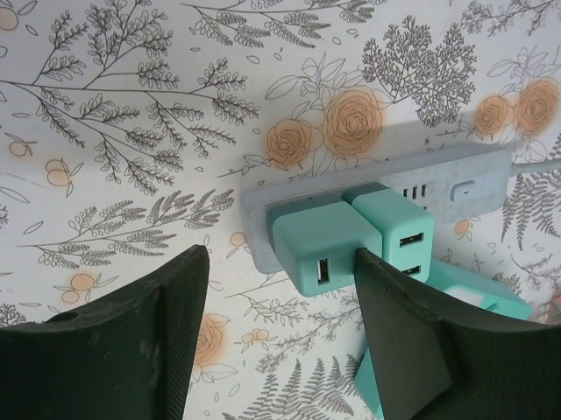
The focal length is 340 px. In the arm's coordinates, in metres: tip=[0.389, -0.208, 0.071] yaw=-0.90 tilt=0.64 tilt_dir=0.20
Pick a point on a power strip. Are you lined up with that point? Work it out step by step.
Power strip: pixel (458, 183)
Where the gripper would land if it went straight down: (272, 244)
Error right in the image ≈ 0.126 m
Error up in the image ≈ 0.015 m
Image right, in the arm's axes = (cos(yaw), sin(yaw)) = (cos(-0.90), sin(-0.90)) = (0.622, -0.783)
Image up, in the arm's axes = (-sin(yaw), cos(yaw)) = (0.783, 0.622)
Move = error right × image right + error up × image up = 0.126 × (0.622, -0.783) + 0.015 × (0.783, 0.622) = (0.090, -0.089) m
New position = tip + move = (0.389, -0.208) + (0.090, -0.089) = (0.479, -0.297) m
Length of the move = √(0.090² + (-0.089)²) = 0.127 m
Lined up (within 0.02 m)? 0.127 ≥ 0.02, so no
